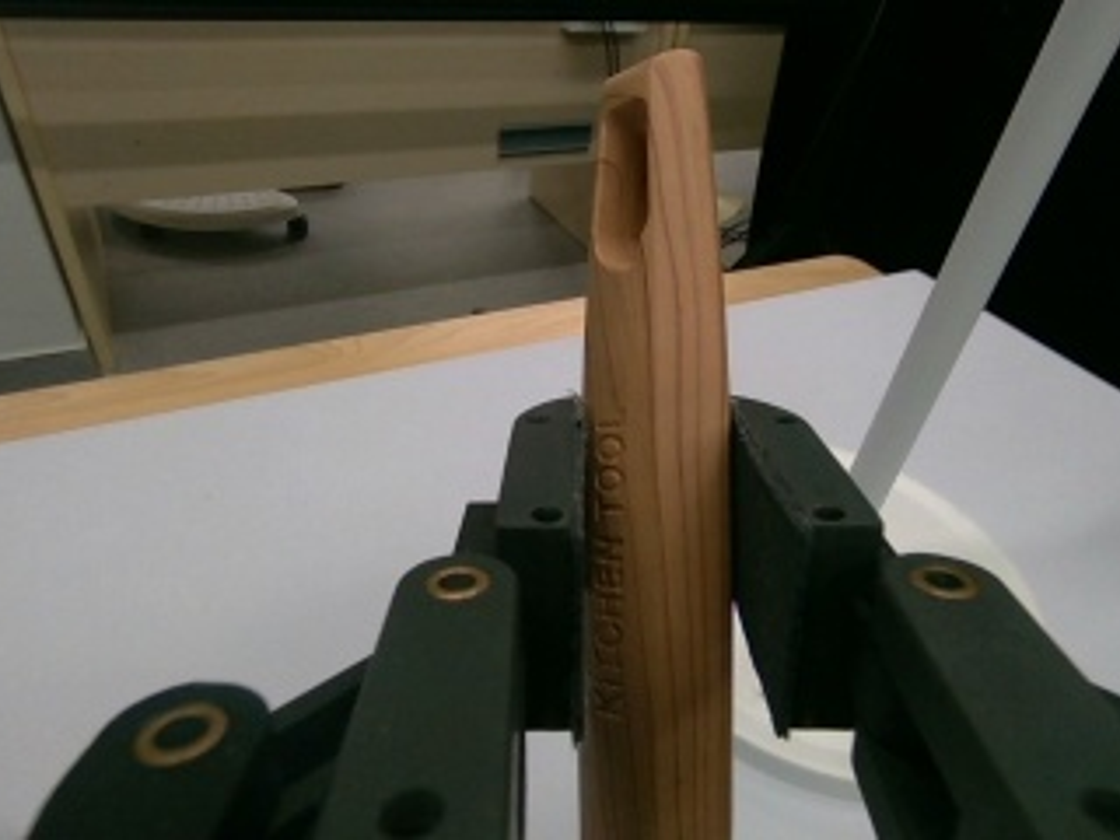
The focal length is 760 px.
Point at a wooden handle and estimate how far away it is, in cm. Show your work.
Pixel: (659, 691)
Edge pixels: (589, 444), (726, 444)
Size in pixels = 726 - 589 = 137 px
Actual size ≈ 1.7 cm
Depth = focal length · actual size / size in pixels = 760 · 1.7 / 137 = 9.4 cm
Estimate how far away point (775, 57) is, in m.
1.615
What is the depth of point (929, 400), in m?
0.303
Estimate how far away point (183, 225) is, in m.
1.692
